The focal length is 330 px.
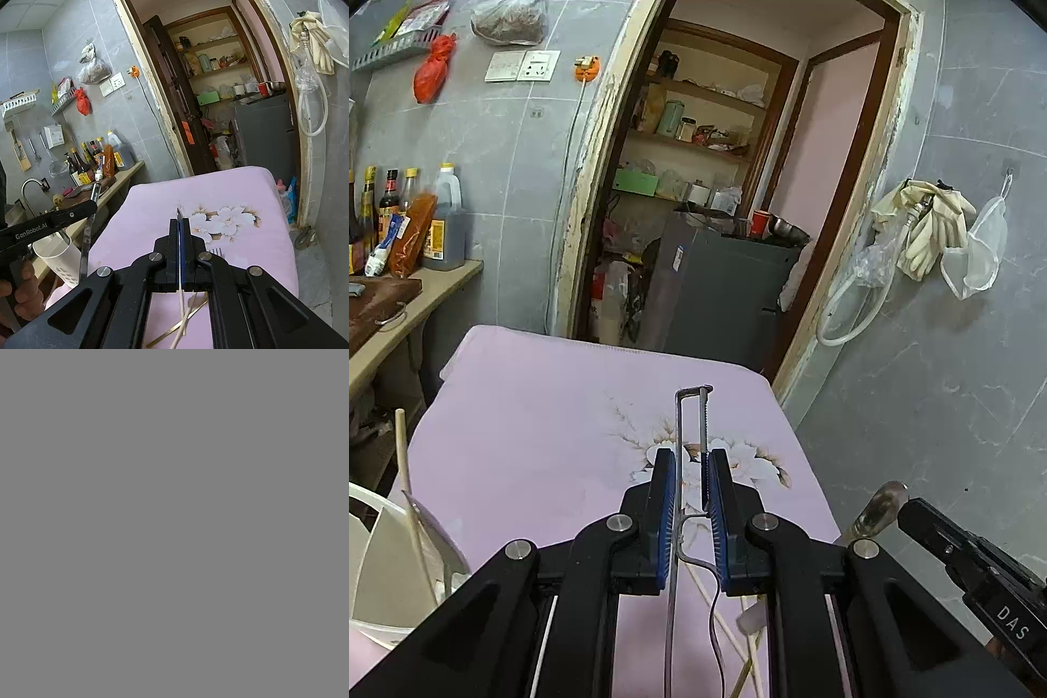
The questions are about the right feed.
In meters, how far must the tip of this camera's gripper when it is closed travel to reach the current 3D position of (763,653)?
0.214

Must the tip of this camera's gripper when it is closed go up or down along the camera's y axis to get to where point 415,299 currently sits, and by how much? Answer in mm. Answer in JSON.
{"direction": "up", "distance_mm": 154}

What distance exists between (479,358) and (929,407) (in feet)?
2.927

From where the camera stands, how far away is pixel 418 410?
0.685 m

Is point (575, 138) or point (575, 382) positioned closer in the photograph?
point (575, 382)

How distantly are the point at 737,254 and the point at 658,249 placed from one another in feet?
2.001

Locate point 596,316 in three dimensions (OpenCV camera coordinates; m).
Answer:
(-0.557, -0.179, 1.745)

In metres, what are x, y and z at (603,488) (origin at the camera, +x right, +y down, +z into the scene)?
(-0.093, 0.135, 0.295)

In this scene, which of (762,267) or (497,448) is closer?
(497,448)

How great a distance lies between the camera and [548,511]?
25.1 centimetres

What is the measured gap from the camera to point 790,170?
1573 mm

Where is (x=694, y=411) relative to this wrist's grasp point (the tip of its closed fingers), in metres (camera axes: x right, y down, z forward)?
(-0.001, 0.040, 0.316)

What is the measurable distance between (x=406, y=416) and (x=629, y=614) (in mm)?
861

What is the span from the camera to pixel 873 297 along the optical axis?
32.64 inches

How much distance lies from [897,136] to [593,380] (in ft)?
3.292

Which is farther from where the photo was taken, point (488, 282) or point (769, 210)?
point (769, 210)

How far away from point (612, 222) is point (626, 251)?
0.202 m

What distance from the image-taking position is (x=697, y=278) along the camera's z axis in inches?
47.43

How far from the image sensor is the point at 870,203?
778mm

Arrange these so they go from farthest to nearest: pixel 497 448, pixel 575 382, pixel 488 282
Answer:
pixel 488 282, pixel 575 382, pixel 497 448

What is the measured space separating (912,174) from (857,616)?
3.551 ft

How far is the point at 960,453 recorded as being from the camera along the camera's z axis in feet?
1.700

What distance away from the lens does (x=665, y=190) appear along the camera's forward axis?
1836 mm

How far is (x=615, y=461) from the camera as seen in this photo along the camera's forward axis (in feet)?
1.086

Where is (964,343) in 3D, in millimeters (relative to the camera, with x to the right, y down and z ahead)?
(597, -27, 565)

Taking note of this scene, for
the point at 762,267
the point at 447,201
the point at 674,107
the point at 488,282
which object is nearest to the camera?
the point at 447,201

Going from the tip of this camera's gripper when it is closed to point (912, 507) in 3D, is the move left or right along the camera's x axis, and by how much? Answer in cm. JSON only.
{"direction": "right", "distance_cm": 12.0}
